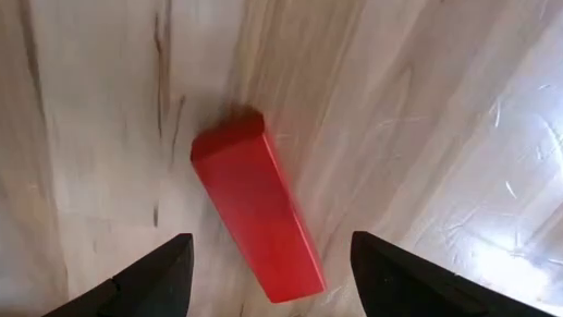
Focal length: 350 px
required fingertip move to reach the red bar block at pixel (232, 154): left: 0.014 meters; up: 0.027 meters; forward: 0.007 meters
